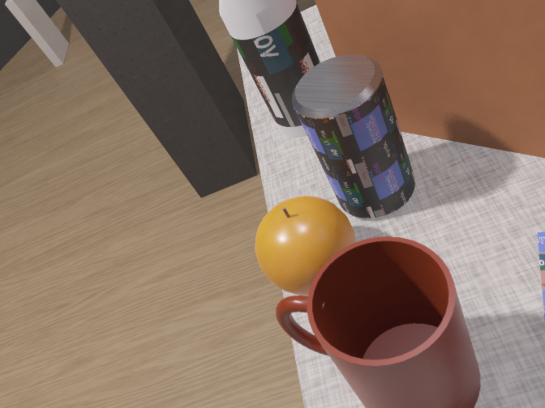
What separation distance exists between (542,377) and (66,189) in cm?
221.1

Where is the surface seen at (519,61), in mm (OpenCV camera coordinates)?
(164, -95, 370)

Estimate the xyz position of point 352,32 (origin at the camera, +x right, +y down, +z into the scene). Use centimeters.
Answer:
(6.4, -13.9, 44.0)

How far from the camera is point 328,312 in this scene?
31.9 centimetres

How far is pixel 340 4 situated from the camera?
1.389 ft

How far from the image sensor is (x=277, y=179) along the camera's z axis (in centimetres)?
52.6

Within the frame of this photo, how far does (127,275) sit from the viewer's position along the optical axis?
1.759 m

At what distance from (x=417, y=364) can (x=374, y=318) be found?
0.099m

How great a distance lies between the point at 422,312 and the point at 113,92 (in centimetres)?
257.3

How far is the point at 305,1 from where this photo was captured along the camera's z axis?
249.5cm

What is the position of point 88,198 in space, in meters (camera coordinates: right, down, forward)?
(-0.750, -0.021, 2.147)

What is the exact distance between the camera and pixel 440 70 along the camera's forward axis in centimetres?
41.6

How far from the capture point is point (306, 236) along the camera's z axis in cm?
37.6

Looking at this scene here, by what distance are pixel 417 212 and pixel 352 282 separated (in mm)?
133

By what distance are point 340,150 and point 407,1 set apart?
11.4cm

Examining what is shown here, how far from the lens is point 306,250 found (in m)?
0.375

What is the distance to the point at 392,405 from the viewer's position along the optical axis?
0.297m

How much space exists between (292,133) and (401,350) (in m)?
0.264
